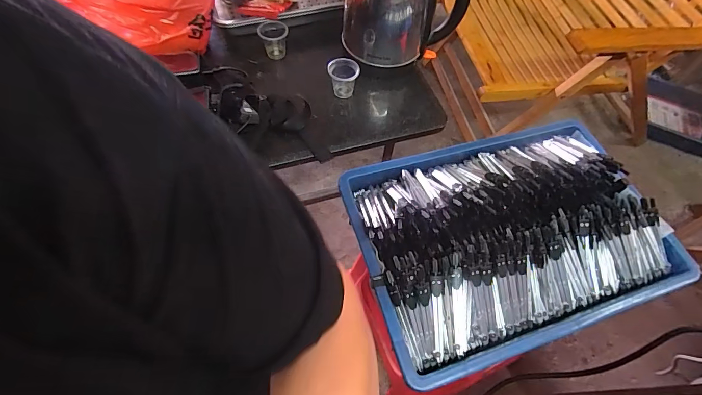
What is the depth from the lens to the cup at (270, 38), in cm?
67.6
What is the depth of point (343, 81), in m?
0.614
